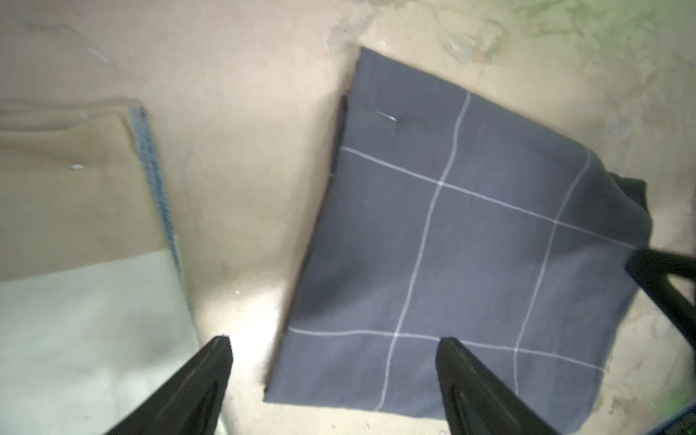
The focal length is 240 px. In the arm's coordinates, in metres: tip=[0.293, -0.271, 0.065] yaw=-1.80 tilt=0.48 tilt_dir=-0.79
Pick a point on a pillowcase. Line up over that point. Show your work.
Pillowcase: at (451, 245)
Where the gripper would land: (315, 300)
Offset right in the picture: about 0.085 m
Offset up in the picture: about 0.027 m
Picture right, in the arm's axes = (cos(yaw), sin(yaw)) = (cos(-1.80), sin(-1.80)) = (-0.227, -0.974)
Picture up, in the arm's axes = (-sin(yaw), cos(yaw)) = (0.974, -0.227)
Move = offset right * picture right + offset up * picture up = 0.085 * (-0.227, -0.974) + 0.027 * (0.974, -0.227) = (0.007, -0.089) m
Goal = tip + move = (0.293, -0.271) + (0.007, -0.089) = (0.300, -0.360) m
Length of the move = sqrt(0.007^2 + (-0.089)^2) = 0.089 m
Lined up before moving (within 0.02 m)? 0.089 >= 0.02, so no
